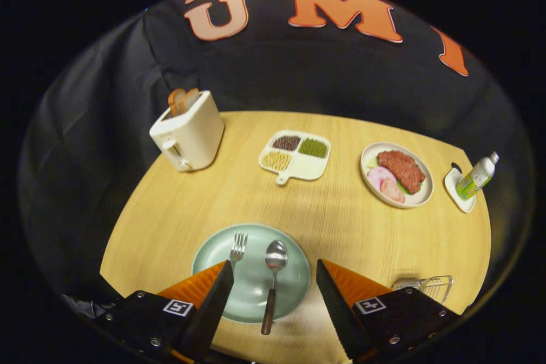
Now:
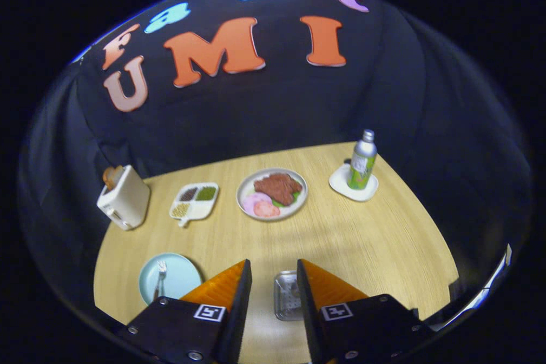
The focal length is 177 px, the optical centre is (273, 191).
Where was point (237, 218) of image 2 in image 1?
[357, 192]
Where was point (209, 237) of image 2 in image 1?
[317, 208]
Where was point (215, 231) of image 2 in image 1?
[327, 202]
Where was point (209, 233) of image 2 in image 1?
[318, 203]
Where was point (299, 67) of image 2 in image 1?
[431, 60]
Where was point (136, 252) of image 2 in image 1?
[190, 207]
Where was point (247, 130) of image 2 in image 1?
[364, 92]
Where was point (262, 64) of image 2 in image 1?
[400, 40]
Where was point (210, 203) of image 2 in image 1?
[322, 161]
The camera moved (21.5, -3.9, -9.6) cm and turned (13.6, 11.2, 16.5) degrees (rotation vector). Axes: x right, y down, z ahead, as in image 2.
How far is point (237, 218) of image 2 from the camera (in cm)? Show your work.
In image 1: (357, 192)
Lens distortion: too large to triangulate
Estimated depth ≈ 47.7 cm
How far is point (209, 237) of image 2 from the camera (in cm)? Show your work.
In image 1: (317, 208)
Lens distortion: too large to triangulate
Estimated depth ≈ 43.8 cm
